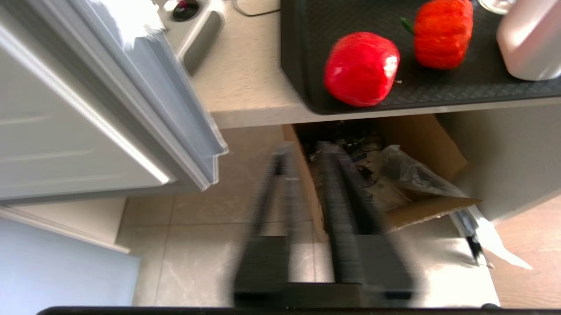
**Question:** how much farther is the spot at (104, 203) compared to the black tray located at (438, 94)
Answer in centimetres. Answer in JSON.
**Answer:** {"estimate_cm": 68.0}

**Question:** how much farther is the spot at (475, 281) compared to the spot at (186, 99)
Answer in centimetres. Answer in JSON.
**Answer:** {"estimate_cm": 66.3}

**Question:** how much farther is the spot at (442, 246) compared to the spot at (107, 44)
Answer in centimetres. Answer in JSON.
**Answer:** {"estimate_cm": 82.6}

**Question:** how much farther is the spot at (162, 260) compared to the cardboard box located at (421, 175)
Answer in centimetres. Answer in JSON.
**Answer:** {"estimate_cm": 24.6}

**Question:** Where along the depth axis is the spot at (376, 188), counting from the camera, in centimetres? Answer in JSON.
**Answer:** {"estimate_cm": 102.5}

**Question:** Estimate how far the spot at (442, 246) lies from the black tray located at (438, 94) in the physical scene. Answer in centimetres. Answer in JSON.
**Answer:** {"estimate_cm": 89.1}

